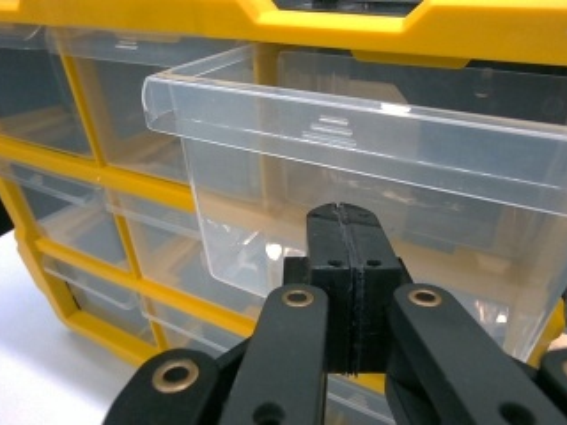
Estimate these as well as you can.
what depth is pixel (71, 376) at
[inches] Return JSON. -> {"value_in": 14.5}
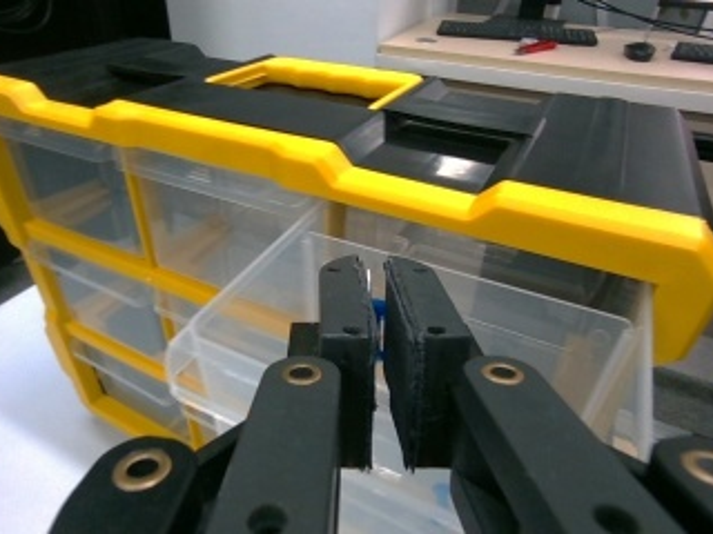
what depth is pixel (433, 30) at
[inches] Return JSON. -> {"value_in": 57.0}
